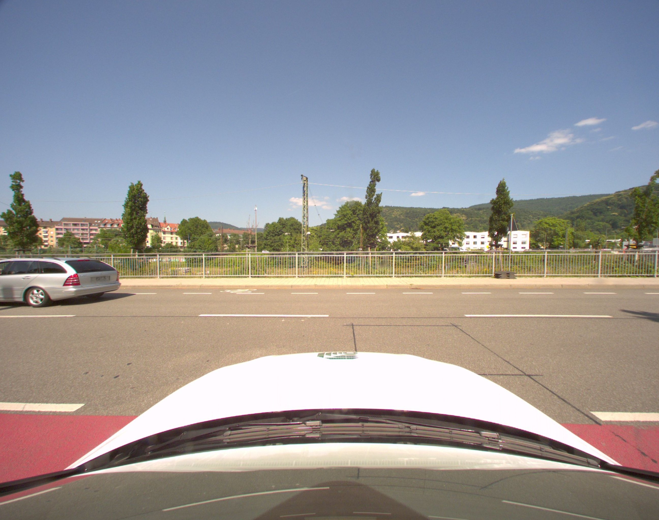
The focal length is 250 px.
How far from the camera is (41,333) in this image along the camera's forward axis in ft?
14.5

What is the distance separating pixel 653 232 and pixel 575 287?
8765mm

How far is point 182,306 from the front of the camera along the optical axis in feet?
21.1

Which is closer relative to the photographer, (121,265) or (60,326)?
(60,326)

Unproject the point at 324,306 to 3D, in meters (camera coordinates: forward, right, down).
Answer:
(6.20, -0.23, 1.20)

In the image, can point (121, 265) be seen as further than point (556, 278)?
No

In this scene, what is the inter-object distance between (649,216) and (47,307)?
24783 millimetres

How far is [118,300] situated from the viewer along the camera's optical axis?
7.26 meters

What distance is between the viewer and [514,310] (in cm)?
567

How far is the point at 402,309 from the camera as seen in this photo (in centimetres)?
579

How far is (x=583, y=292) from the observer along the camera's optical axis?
8.05 meters

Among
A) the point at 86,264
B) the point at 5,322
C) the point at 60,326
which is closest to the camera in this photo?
the point at 60,326

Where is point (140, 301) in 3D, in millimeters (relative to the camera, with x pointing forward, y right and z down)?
(7061, -5556, 1224)

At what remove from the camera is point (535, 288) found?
9.11 meters

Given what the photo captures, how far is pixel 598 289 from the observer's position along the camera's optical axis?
28.6ft

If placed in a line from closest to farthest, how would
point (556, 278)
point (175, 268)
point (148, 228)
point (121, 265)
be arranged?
point (121, 265)
point (556, 278)
point (175, 268)
point (148, 228)

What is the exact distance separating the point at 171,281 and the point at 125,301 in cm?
416

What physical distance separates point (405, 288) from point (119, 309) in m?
8.81

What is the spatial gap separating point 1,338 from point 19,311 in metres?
2.70

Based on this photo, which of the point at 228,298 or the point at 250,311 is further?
the point at 228,298

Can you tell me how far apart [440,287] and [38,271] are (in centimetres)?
1285

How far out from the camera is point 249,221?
1463 centimetres

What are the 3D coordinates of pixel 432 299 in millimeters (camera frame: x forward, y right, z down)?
(7002, 2803, 1165)
